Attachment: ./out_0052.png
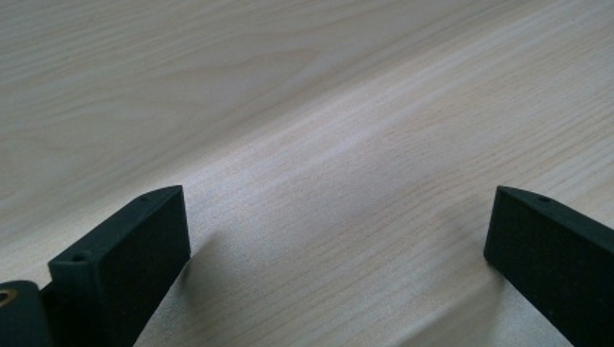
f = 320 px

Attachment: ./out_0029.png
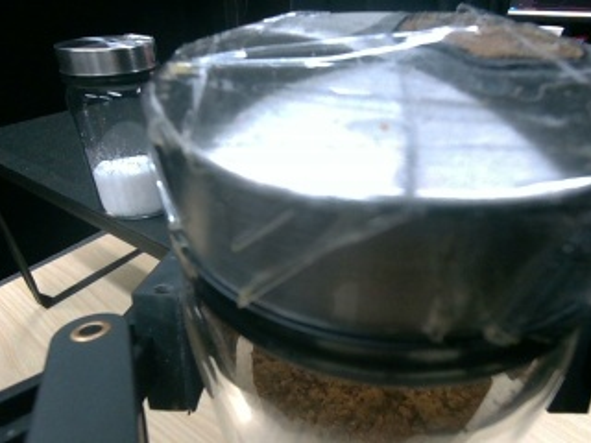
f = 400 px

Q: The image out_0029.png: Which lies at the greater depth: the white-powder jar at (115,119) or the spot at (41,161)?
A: The spot at (41,161).
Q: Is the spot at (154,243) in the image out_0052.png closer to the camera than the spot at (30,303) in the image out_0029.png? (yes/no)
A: Yes.
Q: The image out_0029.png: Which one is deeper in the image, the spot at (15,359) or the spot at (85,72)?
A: The spot at (15,359).
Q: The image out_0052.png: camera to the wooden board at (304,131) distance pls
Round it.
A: 6 in.
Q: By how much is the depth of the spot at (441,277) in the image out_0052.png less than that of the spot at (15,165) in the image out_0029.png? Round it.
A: 10 in.
